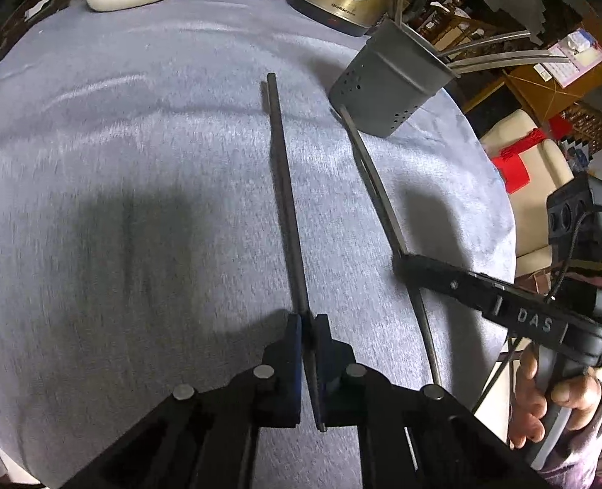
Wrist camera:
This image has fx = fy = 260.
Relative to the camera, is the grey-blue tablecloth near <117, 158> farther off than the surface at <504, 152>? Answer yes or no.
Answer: no
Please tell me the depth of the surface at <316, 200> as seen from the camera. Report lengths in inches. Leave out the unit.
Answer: 6
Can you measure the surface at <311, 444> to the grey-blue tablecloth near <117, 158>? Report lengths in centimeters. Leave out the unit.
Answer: 19
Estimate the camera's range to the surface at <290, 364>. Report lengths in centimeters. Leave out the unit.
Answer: 8
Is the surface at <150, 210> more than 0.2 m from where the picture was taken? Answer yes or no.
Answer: no
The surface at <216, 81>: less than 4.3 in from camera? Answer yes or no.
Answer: no
